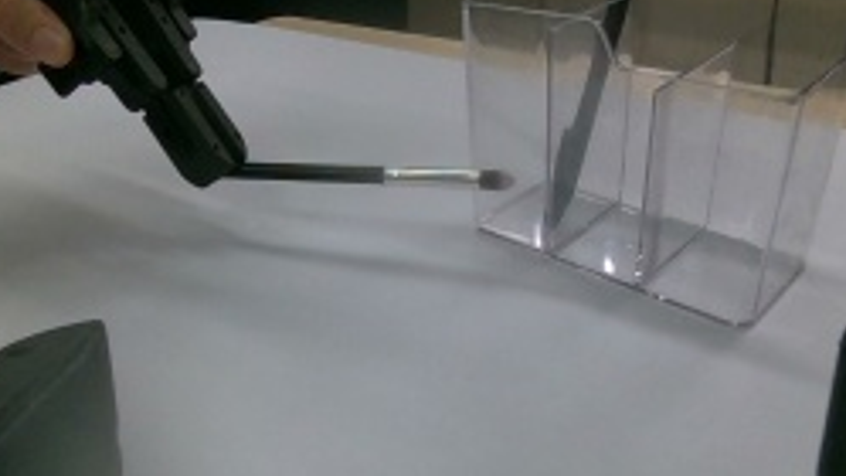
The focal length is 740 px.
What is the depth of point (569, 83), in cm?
25.9
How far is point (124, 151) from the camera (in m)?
0.450
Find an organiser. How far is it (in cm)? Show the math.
Position in the image: (657, 134)
Endpoints: (472, 129), (830, 162)
Size in pixels = √((830 - 472)² + (162 - 129)²) = 360 px
Actual size ≈ 13.0 cm
Distance = focal length × actual size / size in pixels = 740 × 13.0 / 360 = 26.7 cm
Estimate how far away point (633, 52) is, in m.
0.296
